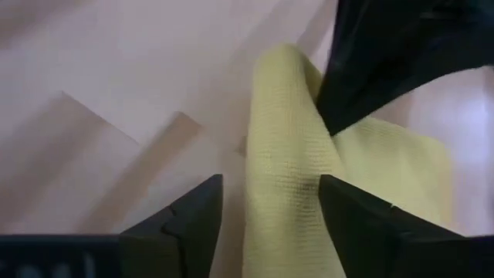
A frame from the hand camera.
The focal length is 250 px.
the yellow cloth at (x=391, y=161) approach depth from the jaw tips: 0.054 m
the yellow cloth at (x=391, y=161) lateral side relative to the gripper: Right
